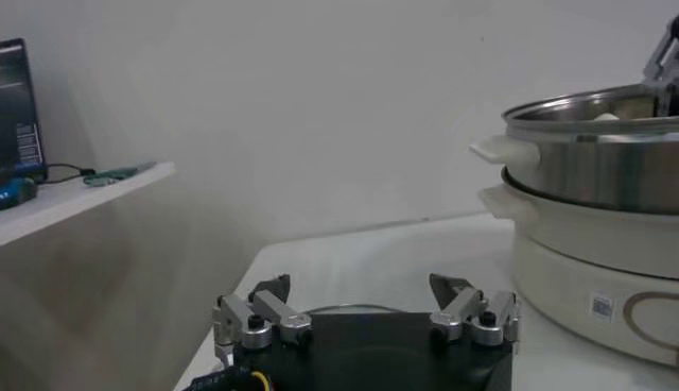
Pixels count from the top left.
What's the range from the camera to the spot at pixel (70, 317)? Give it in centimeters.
Roughly 84.3 centimeters
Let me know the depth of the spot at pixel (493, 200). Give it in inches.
Roughly 15.5 inches
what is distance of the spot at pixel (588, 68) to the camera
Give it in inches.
Roughly 24.3 inches
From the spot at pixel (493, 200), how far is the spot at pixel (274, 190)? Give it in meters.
Roughly 0.453 meters
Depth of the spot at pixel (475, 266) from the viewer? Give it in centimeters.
Roughly 51.8 centimeters
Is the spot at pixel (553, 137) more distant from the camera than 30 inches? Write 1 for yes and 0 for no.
0
